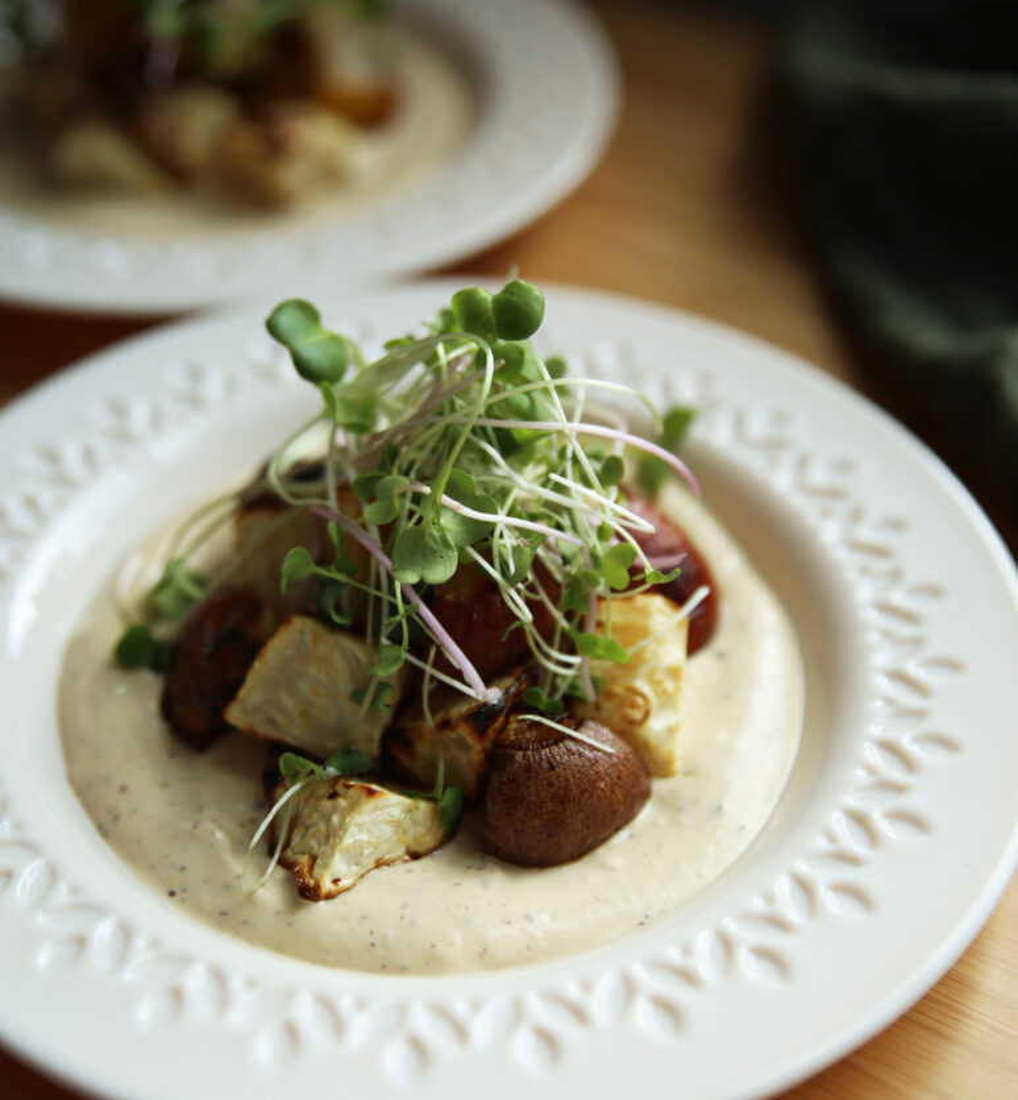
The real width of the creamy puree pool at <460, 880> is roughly 12 cm.
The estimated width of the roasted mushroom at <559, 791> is 3 cm.
